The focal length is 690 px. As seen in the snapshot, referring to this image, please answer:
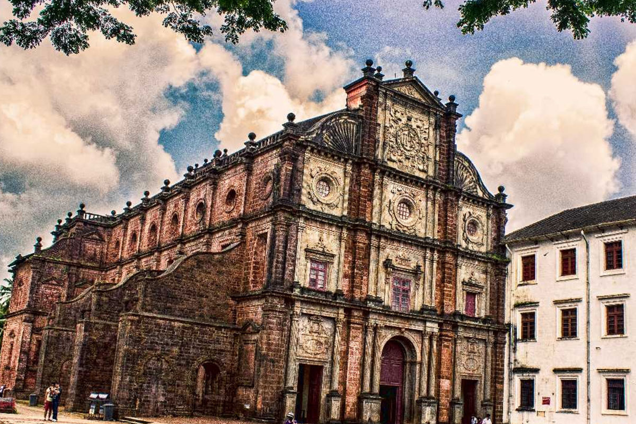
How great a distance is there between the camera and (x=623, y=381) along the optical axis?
3103 cm

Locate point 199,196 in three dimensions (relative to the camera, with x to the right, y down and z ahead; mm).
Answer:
(-6364, -808, 37031)

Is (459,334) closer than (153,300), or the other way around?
(153,300)

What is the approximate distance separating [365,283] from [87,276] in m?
24.9

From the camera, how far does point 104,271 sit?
48.7 m

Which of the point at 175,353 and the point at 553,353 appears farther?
the point at 553,353

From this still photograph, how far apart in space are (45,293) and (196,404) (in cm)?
2228

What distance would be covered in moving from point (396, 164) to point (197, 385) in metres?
14.1

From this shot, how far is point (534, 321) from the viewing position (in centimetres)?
3556

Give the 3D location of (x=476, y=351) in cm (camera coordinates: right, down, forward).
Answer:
(808, 710, 3534)

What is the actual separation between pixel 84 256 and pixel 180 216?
13950 mm

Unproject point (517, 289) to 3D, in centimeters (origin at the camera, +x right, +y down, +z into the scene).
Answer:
(1062, 411, 3694)

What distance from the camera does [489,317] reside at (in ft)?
119

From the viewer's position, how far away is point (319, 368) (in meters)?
30.3

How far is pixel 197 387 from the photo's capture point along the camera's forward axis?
101 ft

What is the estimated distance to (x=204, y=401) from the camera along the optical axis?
2894cm

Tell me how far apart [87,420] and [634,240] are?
25.1 metres

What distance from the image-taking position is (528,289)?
119ft

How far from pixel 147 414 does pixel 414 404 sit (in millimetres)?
12476

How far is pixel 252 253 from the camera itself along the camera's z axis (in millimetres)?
30906

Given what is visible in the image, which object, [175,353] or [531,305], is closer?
[175,353]
